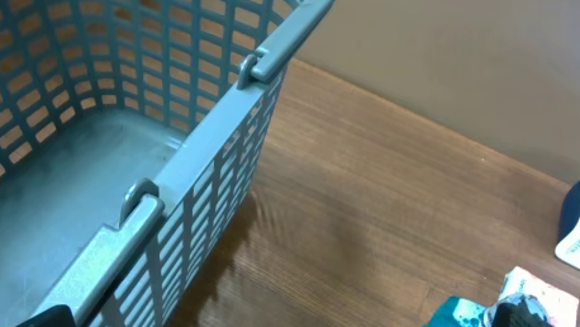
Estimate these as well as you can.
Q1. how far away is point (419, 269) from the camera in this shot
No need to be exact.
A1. 48 cm

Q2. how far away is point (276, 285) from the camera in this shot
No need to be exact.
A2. 44 cm

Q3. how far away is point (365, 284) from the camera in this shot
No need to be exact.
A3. 46 cm

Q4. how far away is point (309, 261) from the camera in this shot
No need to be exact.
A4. 46 cm

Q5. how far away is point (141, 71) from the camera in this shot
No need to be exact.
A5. 47 cm

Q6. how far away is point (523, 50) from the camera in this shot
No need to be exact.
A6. 55 cm

